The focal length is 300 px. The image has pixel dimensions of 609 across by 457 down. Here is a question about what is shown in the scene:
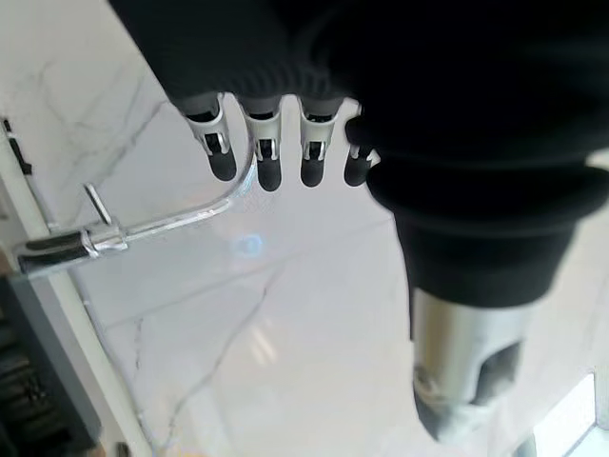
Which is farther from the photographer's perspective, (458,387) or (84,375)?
(84,375)

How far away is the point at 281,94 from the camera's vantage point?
0.080 meters

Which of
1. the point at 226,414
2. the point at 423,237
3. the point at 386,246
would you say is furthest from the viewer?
the point at 386,246

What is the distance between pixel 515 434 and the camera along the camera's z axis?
0.907 meters

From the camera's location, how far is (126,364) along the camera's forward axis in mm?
484

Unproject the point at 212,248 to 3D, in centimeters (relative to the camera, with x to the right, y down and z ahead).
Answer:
(-17.3, 0.3, 52.7)

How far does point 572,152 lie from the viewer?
4.7cm

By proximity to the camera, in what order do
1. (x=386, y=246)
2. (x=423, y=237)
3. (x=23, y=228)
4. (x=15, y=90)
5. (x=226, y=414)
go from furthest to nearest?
(x=386, y=246) → (x=226, y=414) → (x=15, y=90) → (x=23, y=228) → (x=423, y=237)

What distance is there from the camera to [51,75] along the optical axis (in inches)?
16.44

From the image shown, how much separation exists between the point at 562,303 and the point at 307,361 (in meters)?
0.890

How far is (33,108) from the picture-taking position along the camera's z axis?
41.2 centimetres

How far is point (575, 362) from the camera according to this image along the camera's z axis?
3.268ft

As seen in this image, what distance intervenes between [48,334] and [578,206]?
1.442 ft

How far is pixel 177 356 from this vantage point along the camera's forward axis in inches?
20.32

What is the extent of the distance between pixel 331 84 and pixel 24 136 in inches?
21.46

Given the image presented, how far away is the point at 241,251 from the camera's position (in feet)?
1.797

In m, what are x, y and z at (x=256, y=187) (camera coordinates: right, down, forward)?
(-0.099, -0.110, 0.548)

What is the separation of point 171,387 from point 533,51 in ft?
2.007

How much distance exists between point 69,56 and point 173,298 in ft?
1.289

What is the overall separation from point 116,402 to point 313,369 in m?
0.354

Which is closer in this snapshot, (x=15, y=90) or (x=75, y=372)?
(x=75, y=372)

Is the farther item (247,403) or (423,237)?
(247,403)

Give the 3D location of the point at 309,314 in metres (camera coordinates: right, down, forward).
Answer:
(0.000, 0.143, 0.615)
